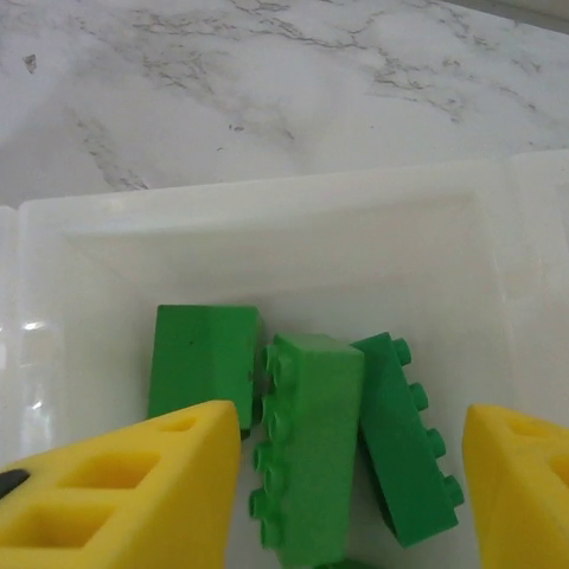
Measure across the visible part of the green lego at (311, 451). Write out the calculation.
Actual size ≈ 3.1 cm
Edge pixels: (257, 445), (354, 456)
Apparent size = sqrt((354 - 257)^2 + (456 - 445)^2) = 98 px
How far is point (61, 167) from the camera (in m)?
0.193
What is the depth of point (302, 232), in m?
0.126
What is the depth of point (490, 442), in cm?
7.9
